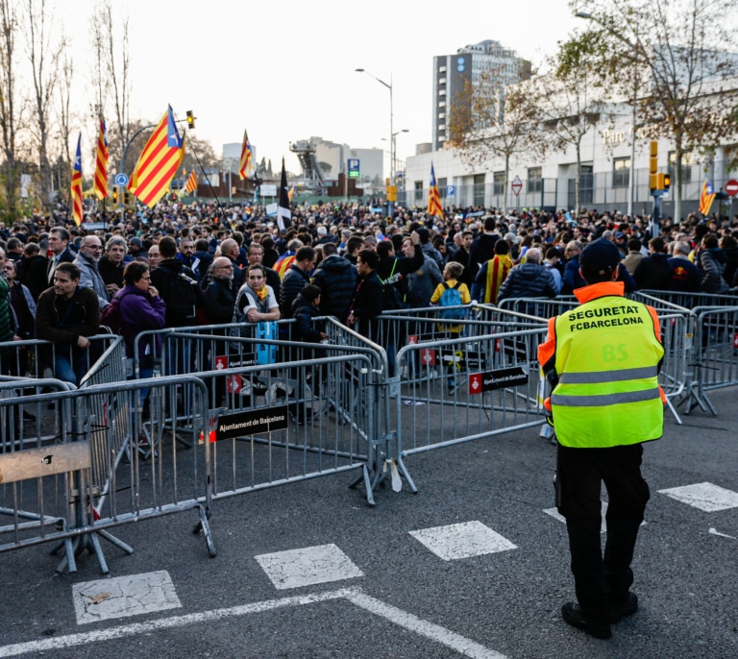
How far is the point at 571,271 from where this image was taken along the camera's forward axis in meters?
12.8

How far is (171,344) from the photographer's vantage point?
27.6 feet

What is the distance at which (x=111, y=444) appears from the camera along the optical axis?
18.5 feet

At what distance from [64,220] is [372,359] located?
39.2 meters

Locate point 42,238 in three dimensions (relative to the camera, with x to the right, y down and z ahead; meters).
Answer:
(-5.44, -1.51, 13.78)

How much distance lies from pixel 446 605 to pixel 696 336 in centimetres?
609

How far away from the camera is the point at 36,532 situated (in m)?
5.67

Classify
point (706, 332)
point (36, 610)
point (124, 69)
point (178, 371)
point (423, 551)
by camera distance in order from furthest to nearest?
1. point (124, 69)
2. point (706, 332)
3. point (178, 371)
4. point (423, 551)
5. point (36, 610)

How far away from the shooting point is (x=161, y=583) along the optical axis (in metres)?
5.00

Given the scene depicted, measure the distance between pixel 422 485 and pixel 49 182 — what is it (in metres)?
48.8

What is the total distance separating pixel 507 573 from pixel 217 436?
6.87ft

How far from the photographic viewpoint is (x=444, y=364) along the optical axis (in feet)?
24.7

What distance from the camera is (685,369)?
9367mm

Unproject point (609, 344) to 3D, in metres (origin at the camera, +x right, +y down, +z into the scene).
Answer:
(1.26, 0.08, 4.34)

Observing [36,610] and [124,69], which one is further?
[124,69]

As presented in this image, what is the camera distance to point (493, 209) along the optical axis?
3944 cm

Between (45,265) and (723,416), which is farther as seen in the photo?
(45,265)

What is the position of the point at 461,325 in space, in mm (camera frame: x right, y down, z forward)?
(1160, -54, 10344)

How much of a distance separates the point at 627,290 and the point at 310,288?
547cm

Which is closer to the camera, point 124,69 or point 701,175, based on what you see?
point 701,175

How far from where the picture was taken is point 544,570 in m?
5.18

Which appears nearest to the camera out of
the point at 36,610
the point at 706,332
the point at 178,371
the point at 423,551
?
the point at 36,610

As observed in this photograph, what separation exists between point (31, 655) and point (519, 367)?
15.1 ft
